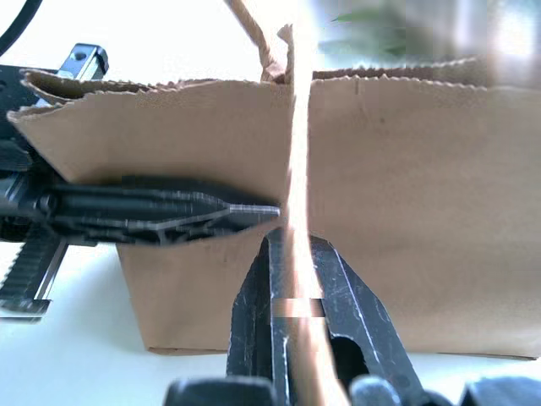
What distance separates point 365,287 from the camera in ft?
0.23

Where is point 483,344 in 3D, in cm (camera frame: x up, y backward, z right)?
(-6.6, -15.5, 10.2)

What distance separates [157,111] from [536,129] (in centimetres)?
9.7

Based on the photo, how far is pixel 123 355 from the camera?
0.554 feet

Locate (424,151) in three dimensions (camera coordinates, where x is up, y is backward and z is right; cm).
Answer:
(1.4, -8.8, 4.2)

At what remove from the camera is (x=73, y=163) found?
9.8 centimetres

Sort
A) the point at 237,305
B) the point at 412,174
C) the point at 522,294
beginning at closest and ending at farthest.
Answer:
the point at 237,305, the point at 412,174, the point at 522,294

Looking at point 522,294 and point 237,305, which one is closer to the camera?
point 237,305

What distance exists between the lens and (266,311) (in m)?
0.06

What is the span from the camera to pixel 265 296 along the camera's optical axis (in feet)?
0.22

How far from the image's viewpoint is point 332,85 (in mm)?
77

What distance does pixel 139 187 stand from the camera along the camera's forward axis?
0.10 m

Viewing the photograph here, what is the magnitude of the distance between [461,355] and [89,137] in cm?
18.3

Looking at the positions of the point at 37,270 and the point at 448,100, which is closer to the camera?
the point at 448,100

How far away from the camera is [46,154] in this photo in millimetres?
95

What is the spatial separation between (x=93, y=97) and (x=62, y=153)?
2.2cm

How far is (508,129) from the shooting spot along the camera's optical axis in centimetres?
8.4

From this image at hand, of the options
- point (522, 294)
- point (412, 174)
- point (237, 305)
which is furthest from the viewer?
point (522, 294)

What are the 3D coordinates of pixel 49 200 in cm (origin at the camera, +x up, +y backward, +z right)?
(0.1, -10.2, -6.7)

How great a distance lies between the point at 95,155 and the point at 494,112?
4.29 inches

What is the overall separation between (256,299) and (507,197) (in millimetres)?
82

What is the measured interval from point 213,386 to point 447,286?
0.366ft
